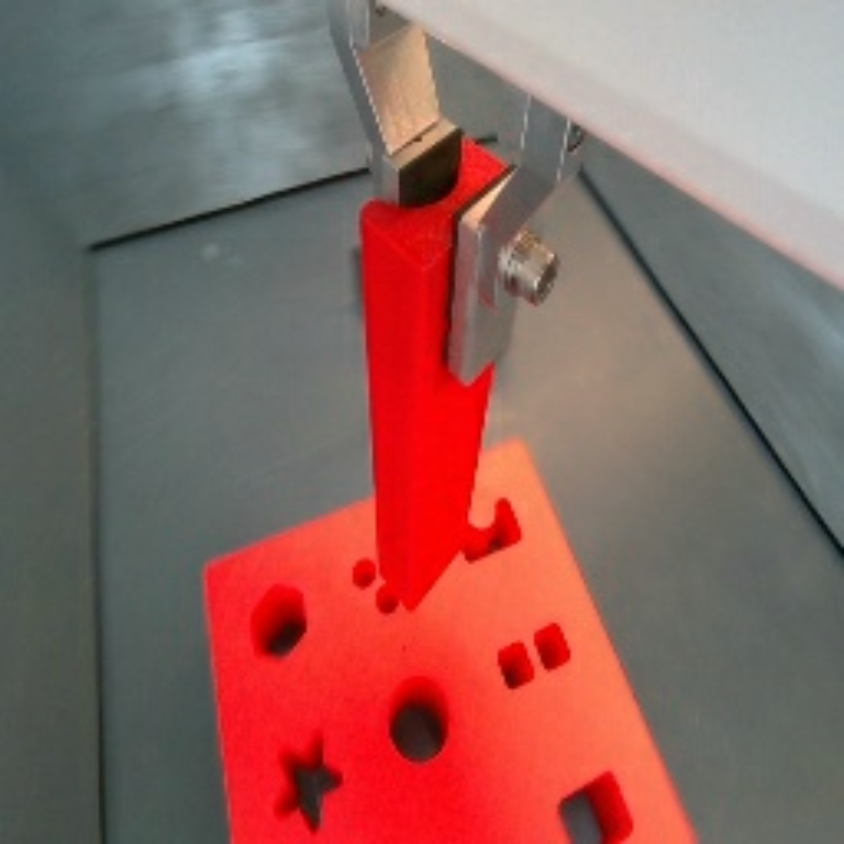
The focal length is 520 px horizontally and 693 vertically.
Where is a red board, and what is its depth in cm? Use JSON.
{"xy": [525, 690], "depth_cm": 30.1}
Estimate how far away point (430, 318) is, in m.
0.13
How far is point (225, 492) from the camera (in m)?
0.41
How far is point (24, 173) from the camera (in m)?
0.49
